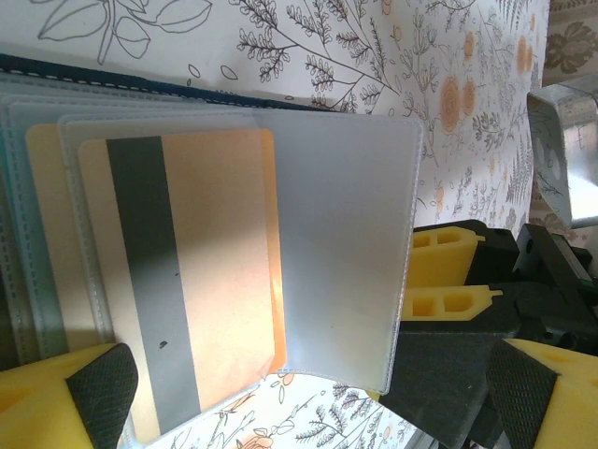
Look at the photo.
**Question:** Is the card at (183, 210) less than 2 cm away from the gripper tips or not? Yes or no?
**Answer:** No

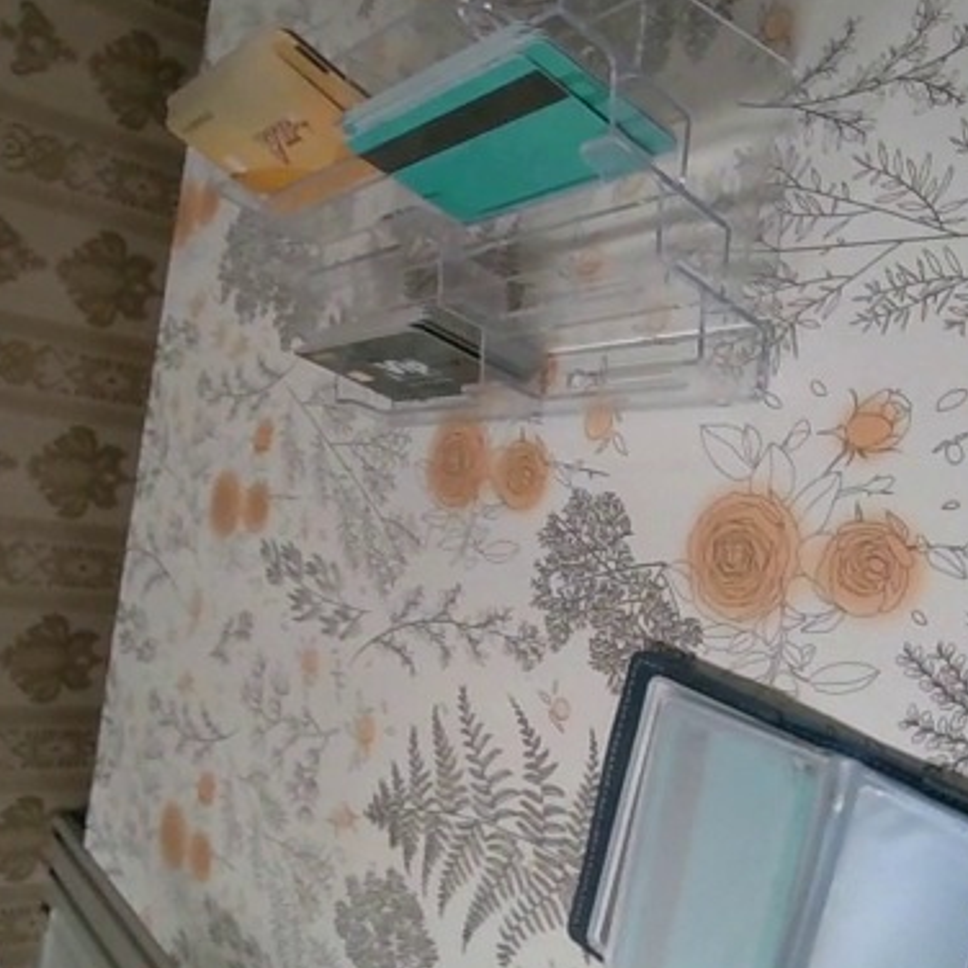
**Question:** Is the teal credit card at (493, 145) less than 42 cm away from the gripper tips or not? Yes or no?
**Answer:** Yes

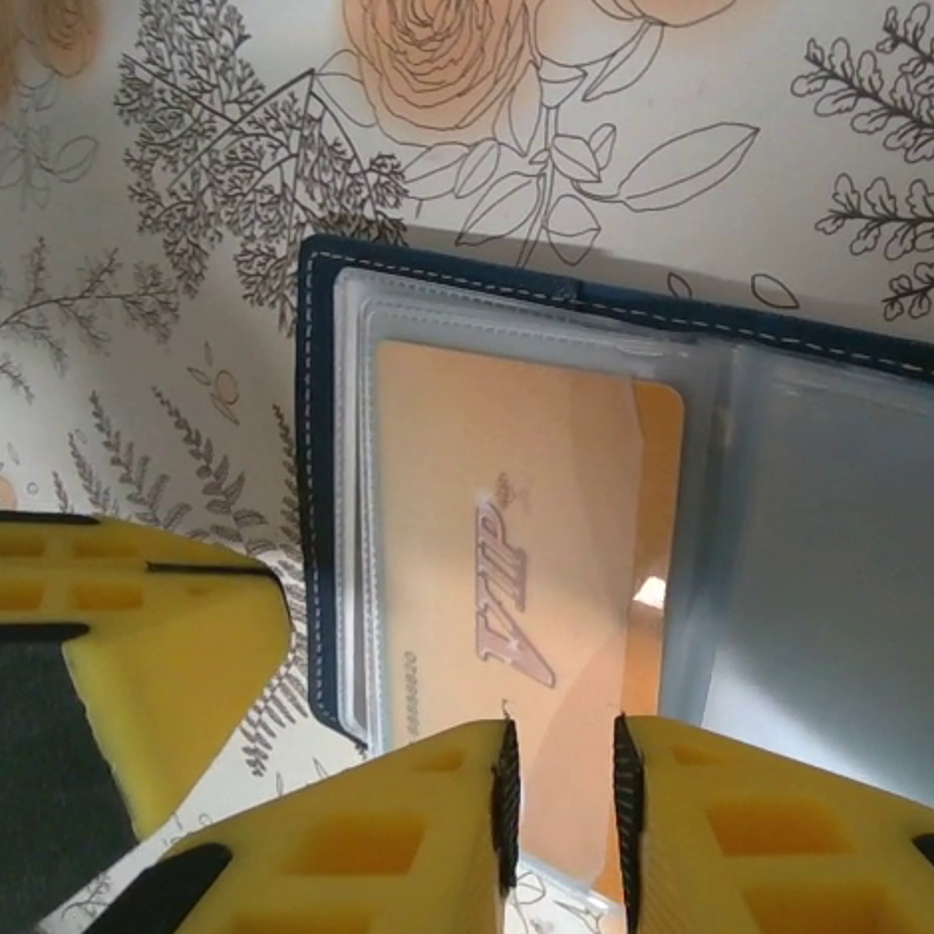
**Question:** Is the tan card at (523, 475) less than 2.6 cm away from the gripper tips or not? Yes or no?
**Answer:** No

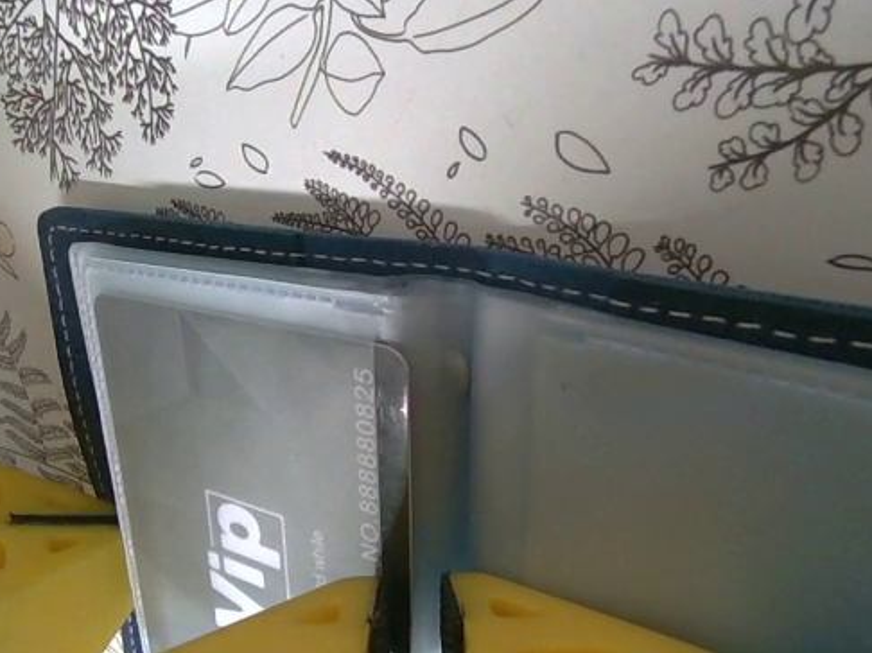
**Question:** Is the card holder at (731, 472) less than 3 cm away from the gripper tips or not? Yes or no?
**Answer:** No

